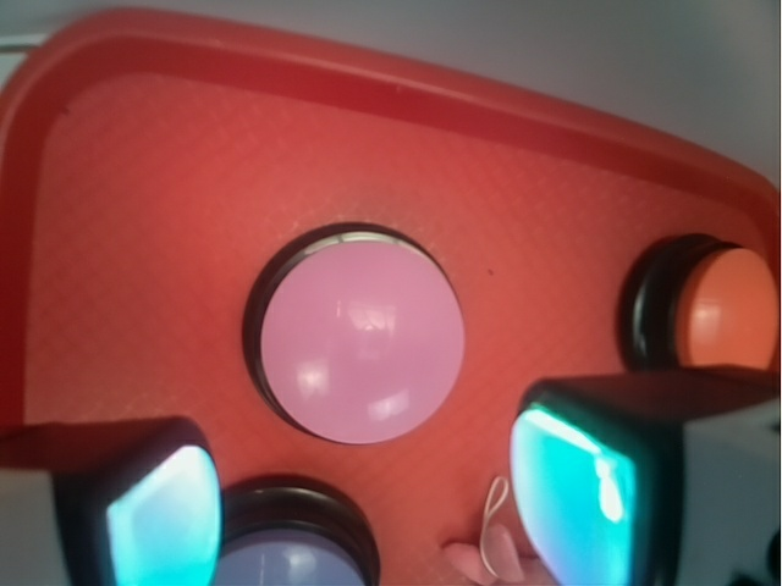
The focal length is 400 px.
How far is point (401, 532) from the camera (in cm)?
17.9
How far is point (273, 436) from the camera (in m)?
0.165
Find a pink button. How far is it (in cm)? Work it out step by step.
Pixel: (359, 337)
Edge pixels: (243, 333), (464, 333)
Span in the image = 464 - 243 = 221 px
Real span ~ 7.8 cm
Depth = focal length * real span / span in the image = 400 * 7.8 / 221 = 14.1 cm
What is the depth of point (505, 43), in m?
0.160
